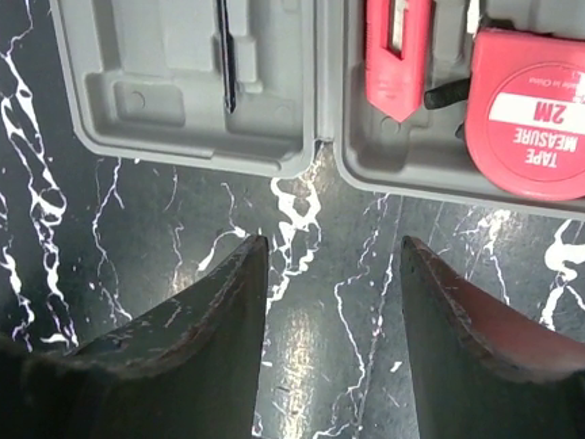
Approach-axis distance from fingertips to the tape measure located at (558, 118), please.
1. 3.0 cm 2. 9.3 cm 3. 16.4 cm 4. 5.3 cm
4

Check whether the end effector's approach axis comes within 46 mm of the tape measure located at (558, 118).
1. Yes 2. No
2

